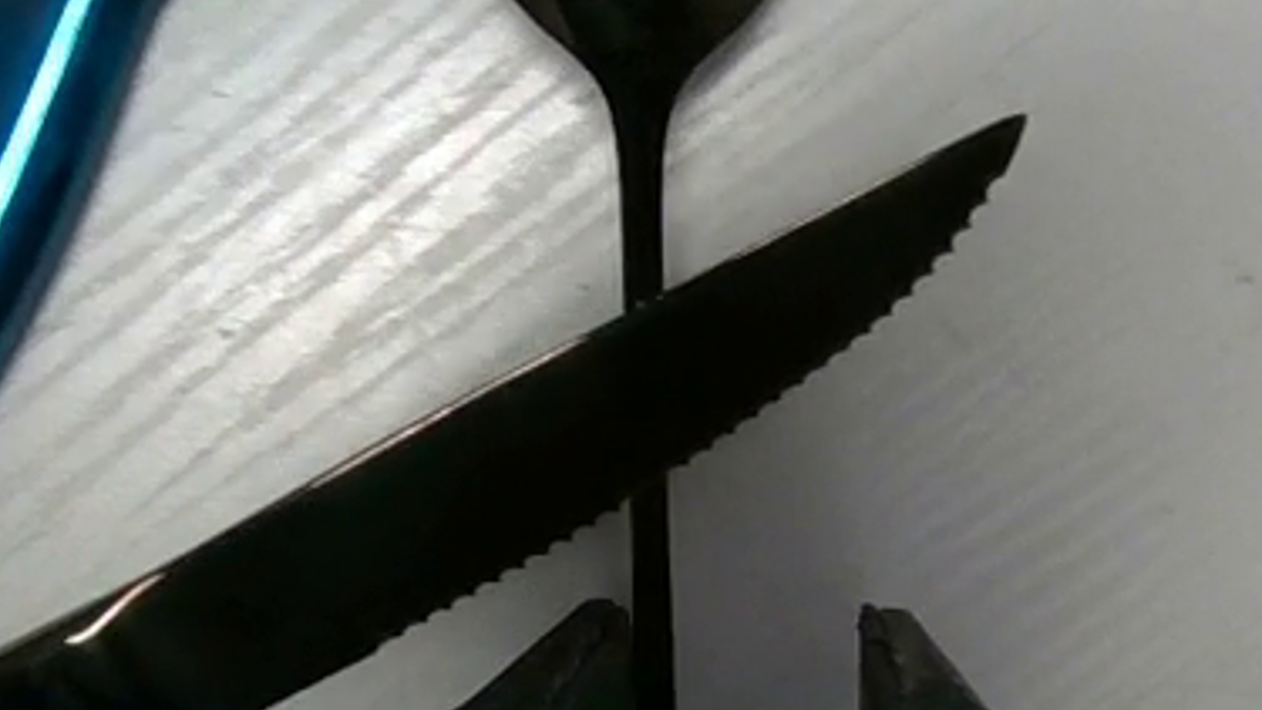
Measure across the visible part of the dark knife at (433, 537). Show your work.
Real size ≈ 1.8 cm
Endpoints: (386, 447), (463, 592)
Size in the image = √((463 − 386)² + (592 − 447)²) = 164 px
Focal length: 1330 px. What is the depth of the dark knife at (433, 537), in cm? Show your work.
Depth = focal length × real size ÷ size in the image = 1330 × 1.8 ÷ 164 = 14.6 cm
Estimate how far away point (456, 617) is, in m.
0.146
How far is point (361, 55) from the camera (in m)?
0.135
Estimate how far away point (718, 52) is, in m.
0.140
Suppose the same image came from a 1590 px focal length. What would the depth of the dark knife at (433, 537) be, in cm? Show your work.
Depth = focal length × real size ÷ size in the image = 1590 × 1.8 ÷ 164 = 17.5 cm
